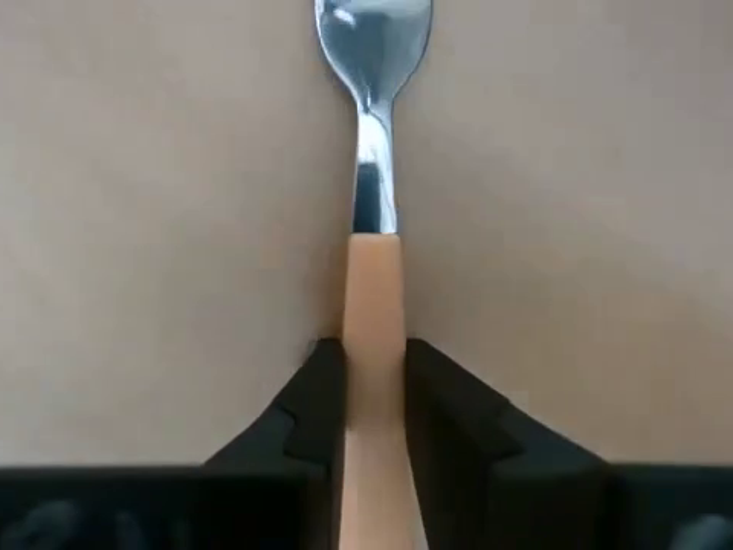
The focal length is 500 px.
At which pixel can you see the orange-handled silver fork, and how far away, in millimeters?
Answer: column 371, row 229, 100 millimeters
how far away is pixel column 701, row 449 from the camera in this shot
Answer in millimeters.
Answer: 118
